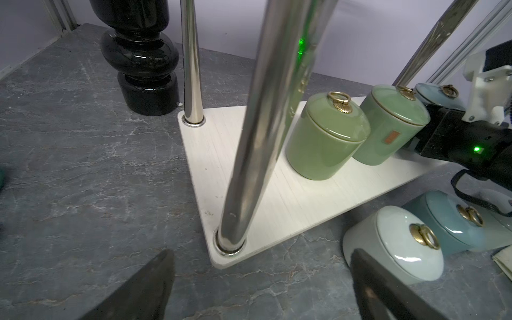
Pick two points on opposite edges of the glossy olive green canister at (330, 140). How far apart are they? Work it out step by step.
Physical size ~ 6.8 cm
Edge pixels: (300, 115), (350, 157)
Apparent size = sqrt((350 - 300)**2 + (157 - 115)**2) = 65 px
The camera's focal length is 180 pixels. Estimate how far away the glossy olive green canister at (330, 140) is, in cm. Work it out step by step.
Distance = focal length * physical size / apparent size = 180 * 6.8 / 65 = 18.8 cm
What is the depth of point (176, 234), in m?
0.216
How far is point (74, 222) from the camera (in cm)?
20.0
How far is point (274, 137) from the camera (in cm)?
6.2
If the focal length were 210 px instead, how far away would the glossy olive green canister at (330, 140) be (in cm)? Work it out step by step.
Distance = focal length * physical size / apparent size = 210 * 6.8 / 65 = 22.0 cm
